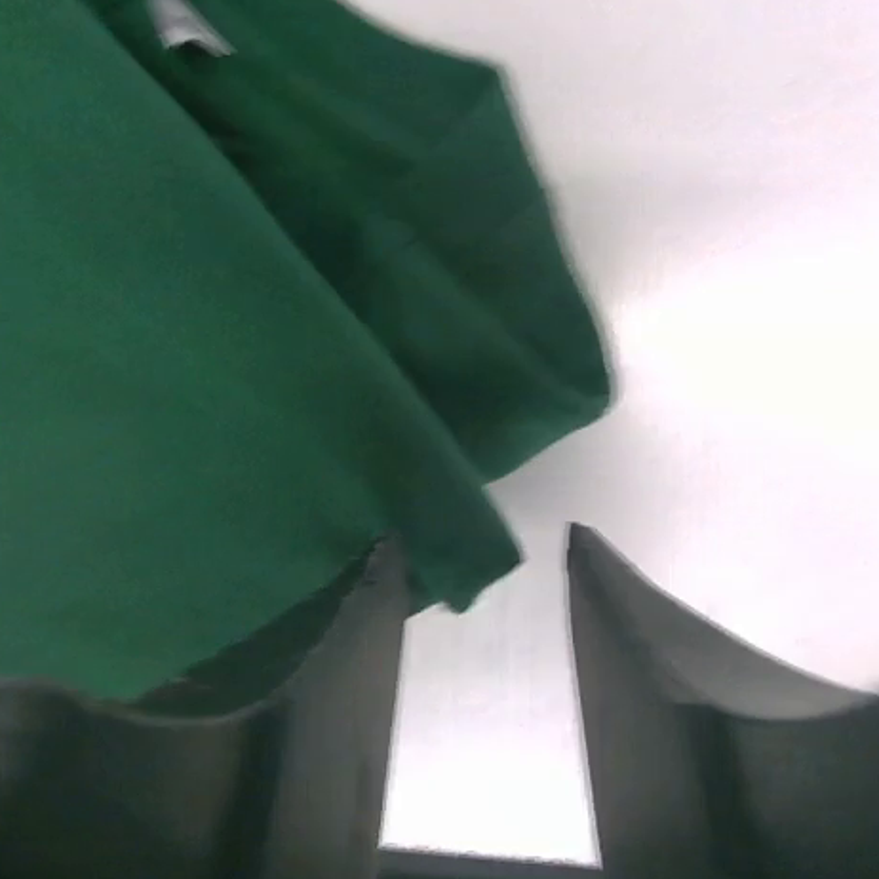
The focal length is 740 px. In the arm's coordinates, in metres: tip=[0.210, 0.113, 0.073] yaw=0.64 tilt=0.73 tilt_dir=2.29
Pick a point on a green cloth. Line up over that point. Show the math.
Green cloth: at (229, 320)
Going straight down, the gripper lands at: (496, 502)
Gap right in the image ~ -0.065 m
Gap up in the image ~ 0.046 m
Image right, in the arm's axes = (cos(yaw), sin(yaw)) = (cos(0.64), sin(0.64)) = (0.802, 0.597)
Image up, in the arm's axes = (-sin(yaw), cos(yaw)) = (-0.597, 0.802)
Move = gap right * image right + gap up * image up = -0.065 * (0.802, 0.597) + 0.046 * (-0.597, 0.802) = (-0.080, -0.002) m
Goal = tip + move = (0.210, 0.113) + (-0.080, -0.002) = (0.130, 0.111) m
Distance to move = sqrt((-0.080)**2 + (-0.002)**2) = 0.080 m
Lined up already (within 0.02 m)? 0.080 >= 0.02, so no
